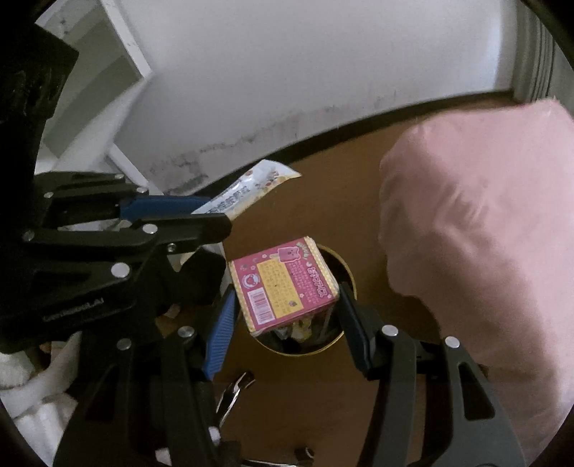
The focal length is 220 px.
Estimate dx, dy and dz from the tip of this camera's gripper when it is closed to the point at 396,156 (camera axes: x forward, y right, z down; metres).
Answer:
(0.178, 0.177, -0.166)

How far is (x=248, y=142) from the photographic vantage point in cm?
88.3

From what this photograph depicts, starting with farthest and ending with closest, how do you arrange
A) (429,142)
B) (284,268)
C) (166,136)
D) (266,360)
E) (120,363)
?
(166,136) > (266,360) > (429,142) > (284,268) > (120,363)

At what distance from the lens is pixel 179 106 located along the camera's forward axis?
2.091 ft

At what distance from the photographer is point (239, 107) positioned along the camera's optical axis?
2.431ft

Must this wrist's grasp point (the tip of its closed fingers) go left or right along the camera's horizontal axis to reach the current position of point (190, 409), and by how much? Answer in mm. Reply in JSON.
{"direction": "left", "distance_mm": 29}

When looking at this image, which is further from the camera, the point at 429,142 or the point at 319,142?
the point at 319,142

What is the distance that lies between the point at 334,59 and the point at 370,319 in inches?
38.34

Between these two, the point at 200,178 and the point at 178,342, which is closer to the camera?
the point at 178,342

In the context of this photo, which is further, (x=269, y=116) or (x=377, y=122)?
(x=377, y=122)

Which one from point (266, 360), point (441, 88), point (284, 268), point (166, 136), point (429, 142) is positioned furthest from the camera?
point (441, 88)

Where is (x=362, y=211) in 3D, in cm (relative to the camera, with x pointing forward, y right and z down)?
(74.6, 26.9, -8.8)

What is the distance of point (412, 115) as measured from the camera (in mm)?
998

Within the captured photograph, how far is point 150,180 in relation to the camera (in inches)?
32.42

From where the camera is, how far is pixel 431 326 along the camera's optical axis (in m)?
0.47

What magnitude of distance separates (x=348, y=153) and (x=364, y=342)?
3.177 ft

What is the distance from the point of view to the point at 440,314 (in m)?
0.30

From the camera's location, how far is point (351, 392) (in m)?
0.46

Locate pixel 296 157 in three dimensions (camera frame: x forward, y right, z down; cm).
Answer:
(102.4, 4.7, -38.3)

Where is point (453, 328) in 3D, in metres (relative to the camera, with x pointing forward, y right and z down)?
(0.281, 0.294, 0.162)

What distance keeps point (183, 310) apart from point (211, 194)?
0.55 m

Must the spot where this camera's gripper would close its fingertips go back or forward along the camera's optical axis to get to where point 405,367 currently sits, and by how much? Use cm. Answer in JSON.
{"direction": "back", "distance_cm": 7.2}

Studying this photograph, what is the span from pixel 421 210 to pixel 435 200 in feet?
0.09

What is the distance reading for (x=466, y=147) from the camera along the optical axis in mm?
237

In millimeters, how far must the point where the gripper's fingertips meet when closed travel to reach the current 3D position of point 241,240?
745

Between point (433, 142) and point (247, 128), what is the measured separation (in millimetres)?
751

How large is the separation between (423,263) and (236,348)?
0.59 meters
